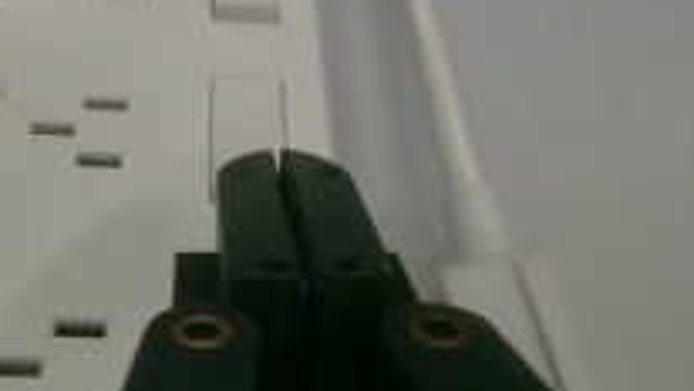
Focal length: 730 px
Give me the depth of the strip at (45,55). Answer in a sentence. The range from the camera to the strip at (45,55) is 13.2 centimetres.
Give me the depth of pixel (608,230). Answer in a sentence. The range from the camera to pixel (608,230) is 17.1 centimetres.
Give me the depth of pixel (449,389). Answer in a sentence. The range from the camera to pixel (449,389) is 6.7 centimetres.
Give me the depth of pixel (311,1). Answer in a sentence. The range from the camera to pixel (311,1) is 15.5 centimetres.
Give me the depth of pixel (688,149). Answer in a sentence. The range from the camera to pixel (688,149) is 18.8 centimetres.
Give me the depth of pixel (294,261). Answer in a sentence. The range from the camera to pixel (294,261) is 8.1 centimetres.
